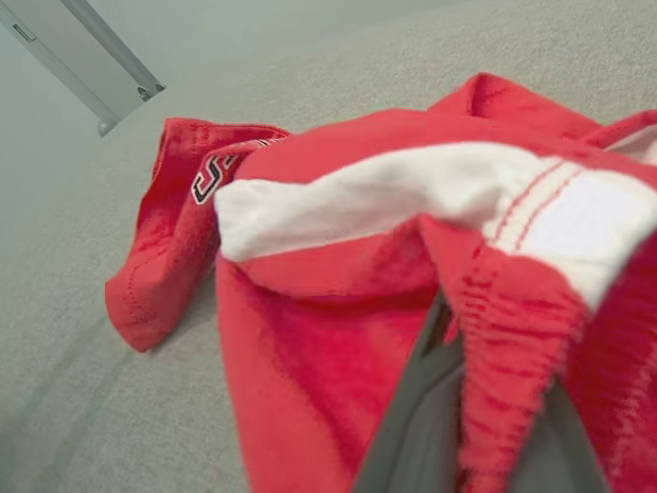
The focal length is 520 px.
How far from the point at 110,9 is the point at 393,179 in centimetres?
118.2

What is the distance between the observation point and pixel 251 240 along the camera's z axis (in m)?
0.160

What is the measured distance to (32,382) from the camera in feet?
1.072

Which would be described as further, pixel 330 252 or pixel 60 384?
pixel 60 384

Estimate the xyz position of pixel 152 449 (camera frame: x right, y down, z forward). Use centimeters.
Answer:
(-6.7, 8.0, 23.0)

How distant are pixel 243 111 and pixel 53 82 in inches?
35.97

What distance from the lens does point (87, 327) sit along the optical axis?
325 mm

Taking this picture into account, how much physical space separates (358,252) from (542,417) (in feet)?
0.232

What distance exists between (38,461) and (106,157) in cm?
32.7

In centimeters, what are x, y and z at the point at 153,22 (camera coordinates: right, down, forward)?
(-32.4, -42.5, 108.6)

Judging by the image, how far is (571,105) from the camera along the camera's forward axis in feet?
0.687

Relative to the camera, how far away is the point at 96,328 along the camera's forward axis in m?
0.317

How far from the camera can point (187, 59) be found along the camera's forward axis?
112.1 centimetres

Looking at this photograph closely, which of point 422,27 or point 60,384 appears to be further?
point 422,27

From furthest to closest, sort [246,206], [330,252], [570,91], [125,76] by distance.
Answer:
[125,76], [570,91], [246,206], [330,252]

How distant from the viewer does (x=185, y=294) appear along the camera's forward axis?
0.268m

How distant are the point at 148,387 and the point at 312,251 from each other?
147 mm

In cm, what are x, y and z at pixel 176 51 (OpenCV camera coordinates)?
(-29.0, -38.4, 111.9)

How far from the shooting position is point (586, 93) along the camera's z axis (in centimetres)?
20.9

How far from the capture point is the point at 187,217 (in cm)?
26.0

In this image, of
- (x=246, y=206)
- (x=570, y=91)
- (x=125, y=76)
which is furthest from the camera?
(x=125, y=76)

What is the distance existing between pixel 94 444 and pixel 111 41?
1.115 metres

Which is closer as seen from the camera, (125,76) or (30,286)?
(30,286)
